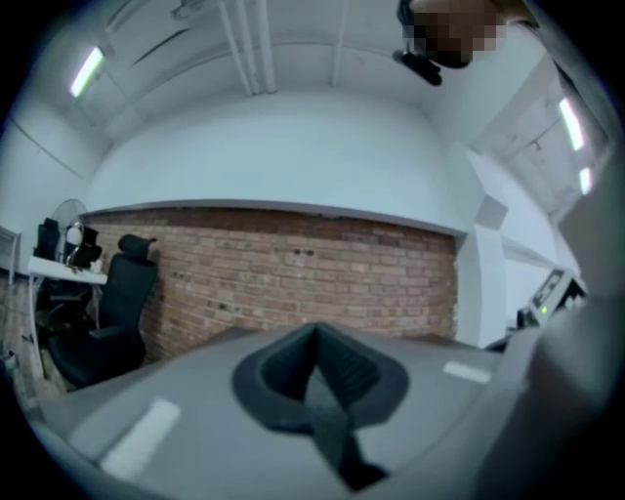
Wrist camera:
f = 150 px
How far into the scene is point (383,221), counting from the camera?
782 mm.
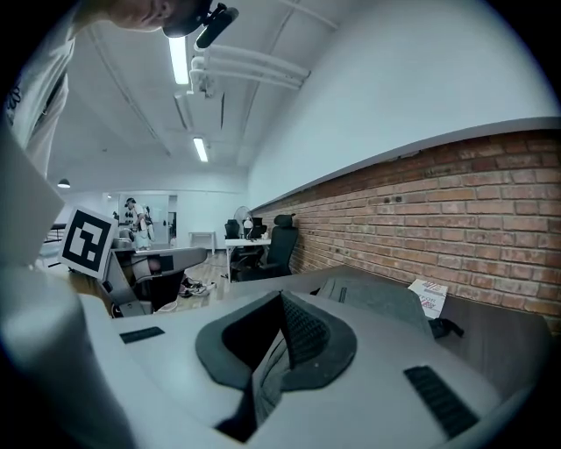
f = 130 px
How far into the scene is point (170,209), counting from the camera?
3748 mm.
